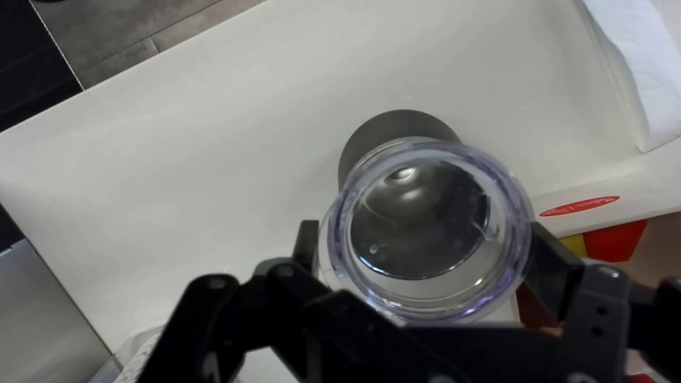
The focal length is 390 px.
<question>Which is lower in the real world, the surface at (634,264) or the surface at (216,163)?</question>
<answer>surface at (216,163)</answer>
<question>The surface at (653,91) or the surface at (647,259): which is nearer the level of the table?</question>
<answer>surface at (653,91)</answer>
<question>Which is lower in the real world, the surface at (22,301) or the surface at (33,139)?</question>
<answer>surface at (33,139)</answer>
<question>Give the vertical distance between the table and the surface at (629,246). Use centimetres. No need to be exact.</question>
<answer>4</answer>
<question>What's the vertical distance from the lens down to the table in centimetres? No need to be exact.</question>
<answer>30</answer>
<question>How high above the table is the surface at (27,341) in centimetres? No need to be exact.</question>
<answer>4</answer>
